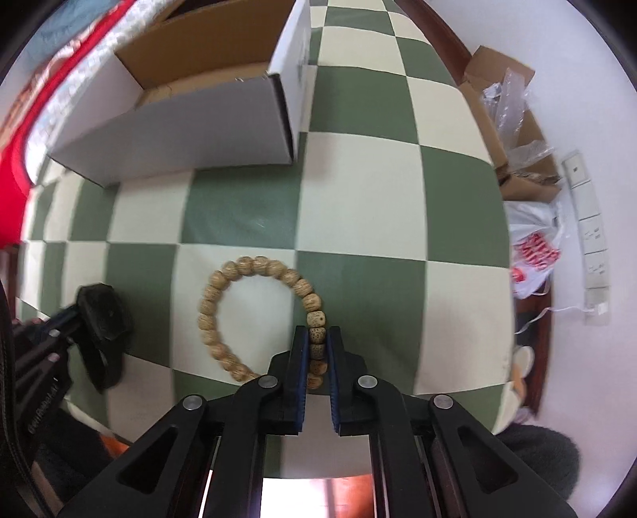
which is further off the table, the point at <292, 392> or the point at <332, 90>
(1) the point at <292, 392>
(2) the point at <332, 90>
1
